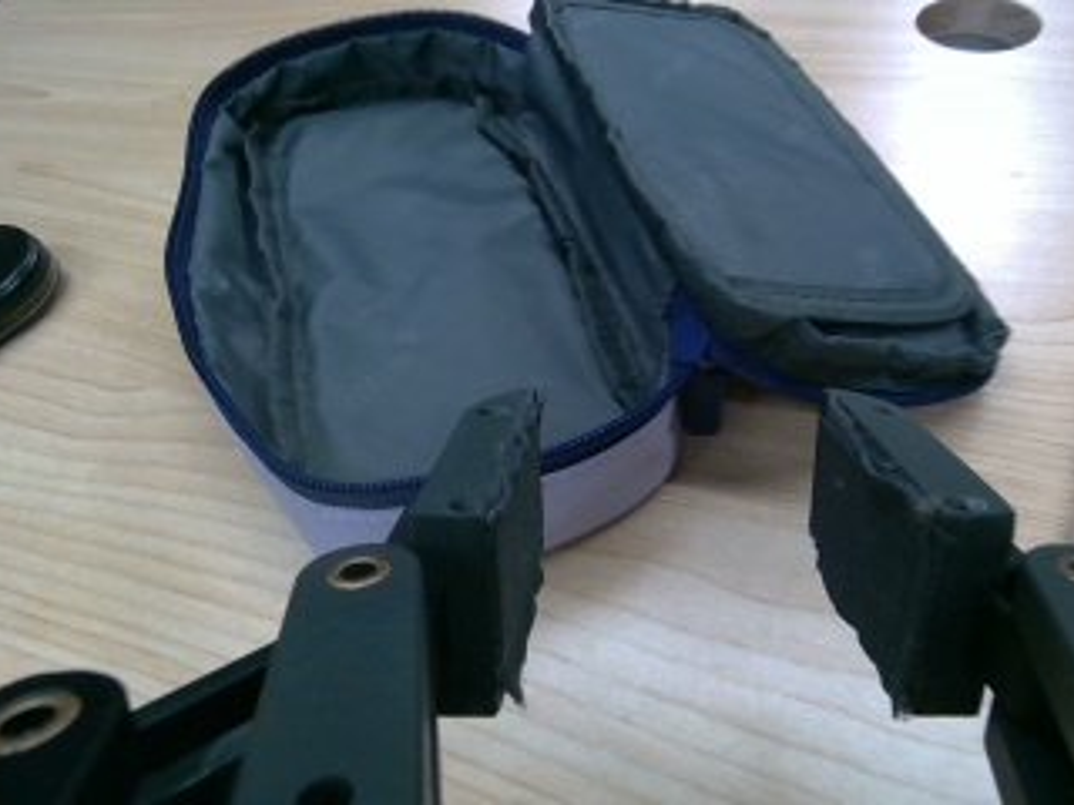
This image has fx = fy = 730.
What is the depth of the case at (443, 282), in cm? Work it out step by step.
Physical size ~ 20.4 cm
Edge pixels: (198, 373), (853, 132)
Apparent size = sqrt((853 - 198)**2 + (373 - 132)**2) = 698 px
Depth = focal length * physical size / apparent size = 730 * 20.4 / 698 = 21.3 cm
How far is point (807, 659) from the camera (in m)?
0.158
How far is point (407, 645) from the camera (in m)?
0.059
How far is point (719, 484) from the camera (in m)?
0.186
